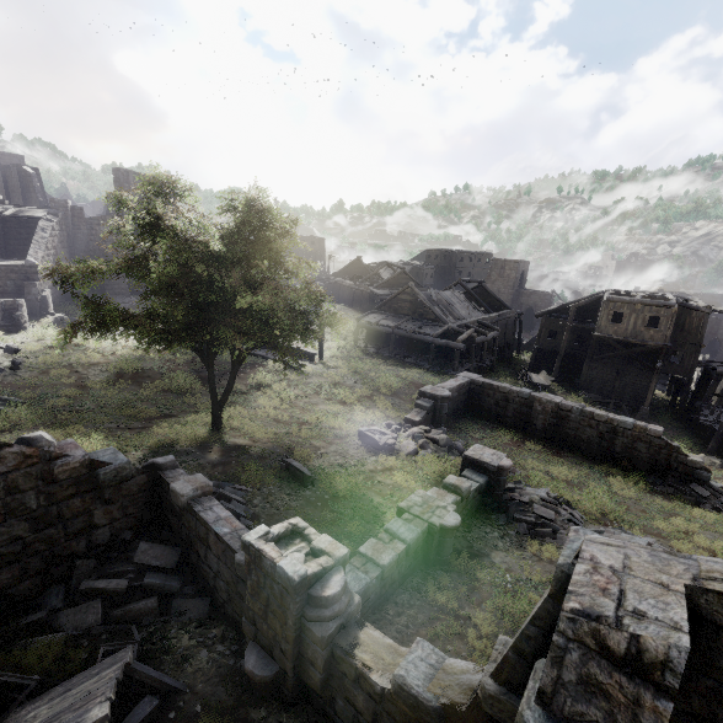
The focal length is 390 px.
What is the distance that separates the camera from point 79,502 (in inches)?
316

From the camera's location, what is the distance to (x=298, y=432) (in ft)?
59.1

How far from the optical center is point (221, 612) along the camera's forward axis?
27.2 ft

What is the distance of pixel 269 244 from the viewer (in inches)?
570

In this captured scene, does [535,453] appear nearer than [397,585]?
No

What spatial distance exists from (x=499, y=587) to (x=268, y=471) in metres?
8.27

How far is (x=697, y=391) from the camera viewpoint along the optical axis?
33.5 m

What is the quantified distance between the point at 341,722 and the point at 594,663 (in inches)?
217

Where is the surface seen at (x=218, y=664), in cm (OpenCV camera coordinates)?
(-270, 573, 720)

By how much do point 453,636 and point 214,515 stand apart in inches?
230

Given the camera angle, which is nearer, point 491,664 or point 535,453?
point 491,664

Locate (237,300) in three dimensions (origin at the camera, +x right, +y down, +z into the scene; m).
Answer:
(-4.24, -2.05, 13.50)

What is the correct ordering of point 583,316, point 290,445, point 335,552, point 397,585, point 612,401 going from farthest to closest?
point 583,316 → point 612,401 → point 290,445 → point 397,585 → point 335,552

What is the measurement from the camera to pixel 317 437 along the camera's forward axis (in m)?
17.4

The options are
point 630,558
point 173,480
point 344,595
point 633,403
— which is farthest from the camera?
point 633,403

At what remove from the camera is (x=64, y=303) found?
32715 millimetres

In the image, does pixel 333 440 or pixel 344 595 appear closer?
pixel 344 595

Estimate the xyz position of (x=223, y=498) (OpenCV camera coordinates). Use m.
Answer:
(-4.17, 4.15, 11.67)

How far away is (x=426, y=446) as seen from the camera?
714 inches

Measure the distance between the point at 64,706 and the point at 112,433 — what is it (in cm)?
1101

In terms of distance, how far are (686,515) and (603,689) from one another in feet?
61.3

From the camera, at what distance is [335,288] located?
2384 inches

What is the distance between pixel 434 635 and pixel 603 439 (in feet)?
55.9
